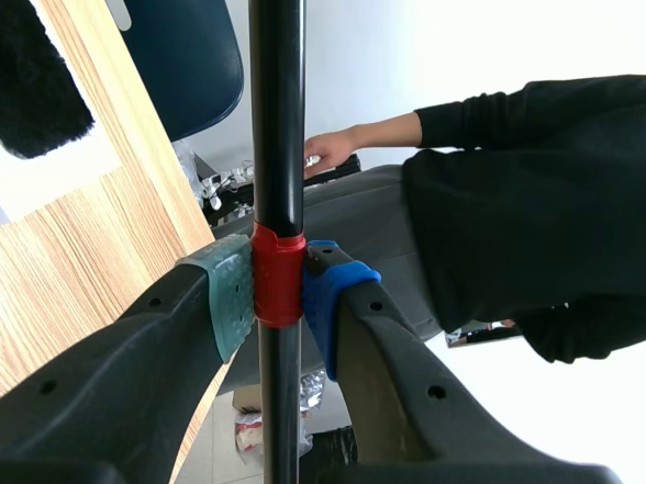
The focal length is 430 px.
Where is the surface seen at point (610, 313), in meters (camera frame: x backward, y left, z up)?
(-0.676, -0.454, -0.113)

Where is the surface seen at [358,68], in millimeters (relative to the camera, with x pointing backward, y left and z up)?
(-1576, -131, 637)

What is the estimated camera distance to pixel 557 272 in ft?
2.166

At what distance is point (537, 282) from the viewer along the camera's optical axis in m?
0.673

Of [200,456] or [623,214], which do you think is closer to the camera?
[623,214]

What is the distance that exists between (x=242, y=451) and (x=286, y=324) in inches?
81.22

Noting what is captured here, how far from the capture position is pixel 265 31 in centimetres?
9.5

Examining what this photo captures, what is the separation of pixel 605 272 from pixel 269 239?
0.690 meters

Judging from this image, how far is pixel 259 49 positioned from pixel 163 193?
1.512ft

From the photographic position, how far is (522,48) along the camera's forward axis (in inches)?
60.22

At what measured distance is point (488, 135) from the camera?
0.786 m

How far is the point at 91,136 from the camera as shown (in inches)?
12.01

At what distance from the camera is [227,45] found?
62.8 centimetres

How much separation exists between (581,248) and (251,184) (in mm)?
1553

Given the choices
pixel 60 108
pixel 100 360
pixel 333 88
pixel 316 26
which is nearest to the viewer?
pixel 100 360

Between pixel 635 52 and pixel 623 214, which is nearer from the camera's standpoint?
pixel 623 214

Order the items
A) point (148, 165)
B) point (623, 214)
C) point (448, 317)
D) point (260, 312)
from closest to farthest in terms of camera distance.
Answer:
point (260, 312), point (148, 165), point (623, 214), point (448, 317)

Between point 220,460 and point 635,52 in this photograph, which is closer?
point 635,52

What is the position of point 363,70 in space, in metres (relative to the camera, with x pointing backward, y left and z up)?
(-1.586, -0.148, 0.633)

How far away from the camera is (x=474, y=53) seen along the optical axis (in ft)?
5.032

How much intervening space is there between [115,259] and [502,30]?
1.520 m

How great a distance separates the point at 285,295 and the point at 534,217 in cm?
63.6

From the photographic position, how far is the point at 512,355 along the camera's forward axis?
6.508 ft
